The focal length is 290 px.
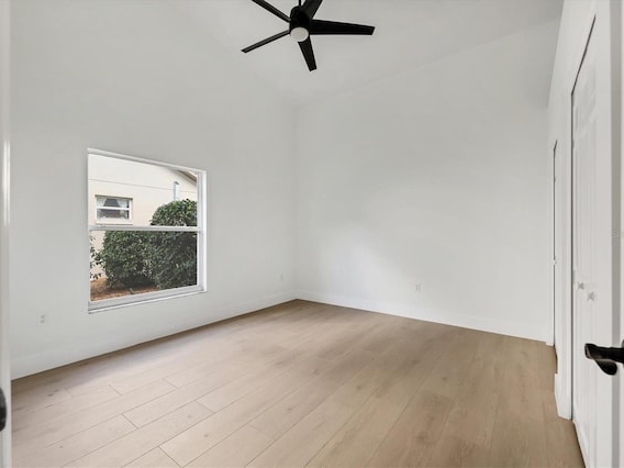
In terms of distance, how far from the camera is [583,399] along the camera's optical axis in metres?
1.67

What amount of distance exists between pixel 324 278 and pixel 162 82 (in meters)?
3.69

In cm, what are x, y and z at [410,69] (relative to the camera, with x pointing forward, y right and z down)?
(426, 139, -235)

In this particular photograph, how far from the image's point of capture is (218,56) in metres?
4.04

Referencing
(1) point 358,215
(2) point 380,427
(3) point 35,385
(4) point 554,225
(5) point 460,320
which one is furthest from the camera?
(1) point 358,215

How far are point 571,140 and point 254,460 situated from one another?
2.71 meters

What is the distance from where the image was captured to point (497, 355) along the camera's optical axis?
3.06 meters

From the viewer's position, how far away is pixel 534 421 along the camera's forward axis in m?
2.00

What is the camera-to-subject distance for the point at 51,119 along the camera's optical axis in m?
2.54

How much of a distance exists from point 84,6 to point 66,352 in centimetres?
329

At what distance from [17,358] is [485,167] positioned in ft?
17.1

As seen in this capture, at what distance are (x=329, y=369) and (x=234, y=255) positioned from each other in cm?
227

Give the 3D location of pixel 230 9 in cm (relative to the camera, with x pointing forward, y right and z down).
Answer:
(354, -100, -273)

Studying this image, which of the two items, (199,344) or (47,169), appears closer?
(47,169)

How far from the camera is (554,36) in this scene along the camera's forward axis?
3.32 meters

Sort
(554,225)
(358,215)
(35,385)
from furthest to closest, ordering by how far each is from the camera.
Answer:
(358,215)
(554,225)
(35,385)

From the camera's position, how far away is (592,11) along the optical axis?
1173mm

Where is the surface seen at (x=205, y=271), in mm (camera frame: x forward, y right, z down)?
(3902, -1439, 512)

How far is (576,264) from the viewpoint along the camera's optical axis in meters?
1.86

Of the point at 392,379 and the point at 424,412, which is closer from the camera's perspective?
the point at 424,412

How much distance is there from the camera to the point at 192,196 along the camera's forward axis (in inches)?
152

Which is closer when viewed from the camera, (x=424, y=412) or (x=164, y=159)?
(x=424, y=412)

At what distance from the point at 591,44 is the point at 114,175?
379cm
